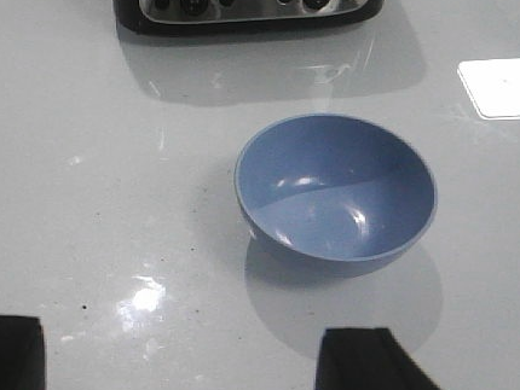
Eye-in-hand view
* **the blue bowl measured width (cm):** 13.2
